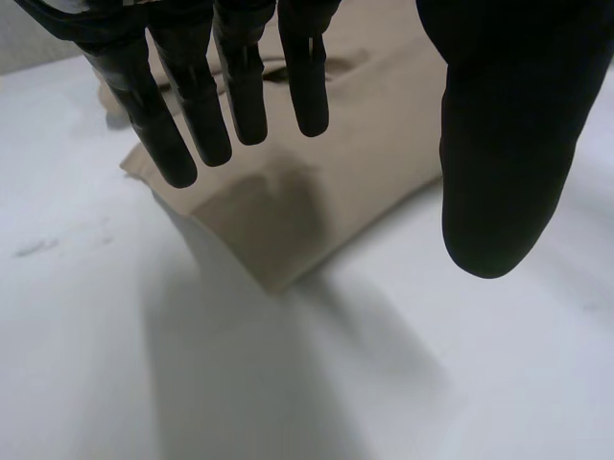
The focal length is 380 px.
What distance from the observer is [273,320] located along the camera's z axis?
180 millimetres

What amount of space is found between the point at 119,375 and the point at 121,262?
0.07 m

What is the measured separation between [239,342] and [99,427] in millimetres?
66

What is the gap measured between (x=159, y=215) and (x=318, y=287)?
0.12 meters

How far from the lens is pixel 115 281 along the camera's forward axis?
0.21m

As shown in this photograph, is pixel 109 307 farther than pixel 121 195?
No

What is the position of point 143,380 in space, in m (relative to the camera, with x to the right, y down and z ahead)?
(-0.073, 0.066, 0.167)

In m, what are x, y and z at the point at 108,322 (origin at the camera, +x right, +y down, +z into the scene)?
(-0.101, 0.046, 0.190)

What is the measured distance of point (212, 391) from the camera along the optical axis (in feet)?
0.53

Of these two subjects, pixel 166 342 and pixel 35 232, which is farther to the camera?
pixel 35 232

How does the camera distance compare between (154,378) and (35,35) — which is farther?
(35,35)

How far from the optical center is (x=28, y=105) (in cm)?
48.8

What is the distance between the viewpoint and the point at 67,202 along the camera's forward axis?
0.913 feet

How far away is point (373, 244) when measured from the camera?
0.670 ft

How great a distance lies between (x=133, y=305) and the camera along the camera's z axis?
19.6 centimetres

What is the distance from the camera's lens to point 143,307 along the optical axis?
0.20 m

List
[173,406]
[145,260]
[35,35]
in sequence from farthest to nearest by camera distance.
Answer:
[35,35] > [145,260] > [173,406]

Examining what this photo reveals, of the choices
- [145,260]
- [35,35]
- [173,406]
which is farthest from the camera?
[35,35]

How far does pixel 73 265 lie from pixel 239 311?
0.377 feet

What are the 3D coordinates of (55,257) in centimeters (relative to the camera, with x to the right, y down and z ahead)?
(-15.7, 1.5, 23.2)

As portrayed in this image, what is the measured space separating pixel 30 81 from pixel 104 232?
50.6 centimetres

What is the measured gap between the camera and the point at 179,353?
6.87 inches

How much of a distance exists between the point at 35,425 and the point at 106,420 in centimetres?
3.1
